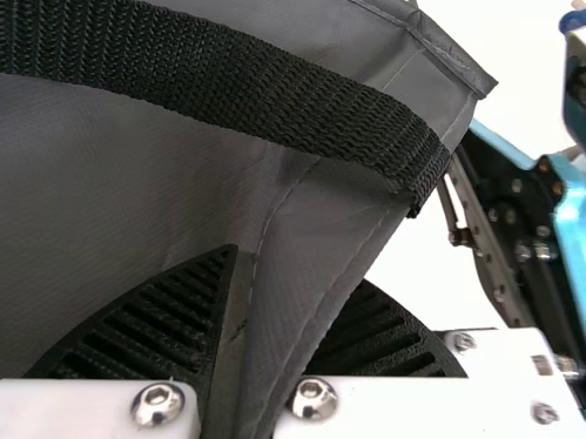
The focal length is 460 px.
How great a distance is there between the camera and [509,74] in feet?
2.14

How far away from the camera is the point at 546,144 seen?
67.6cm

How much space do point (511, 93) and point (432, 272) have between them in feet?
1.12

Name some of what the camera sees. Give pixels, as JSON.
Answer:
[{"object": "strap", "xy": [271, 96]}]

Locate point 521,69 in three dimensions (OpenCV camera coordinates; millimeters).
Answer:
(343, -224, 679)

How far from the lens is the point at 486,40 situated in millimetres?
634

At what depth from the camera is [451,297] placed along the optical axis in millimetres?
469

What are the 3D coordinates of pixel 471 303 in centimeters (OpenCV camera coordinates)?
(19.1, 9.0, 48.7)

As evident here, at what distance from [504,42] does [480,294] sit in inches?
15.41

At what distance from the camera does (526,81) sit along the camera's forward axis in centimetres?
68.1

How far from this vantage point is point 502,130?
60.5 cm

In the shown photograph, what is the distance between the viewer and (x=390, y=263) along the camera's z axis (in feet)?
1.40

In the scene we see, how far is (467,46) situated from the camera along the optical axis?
1.969 feet

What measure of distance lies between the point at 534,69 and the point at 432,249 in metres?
0.43
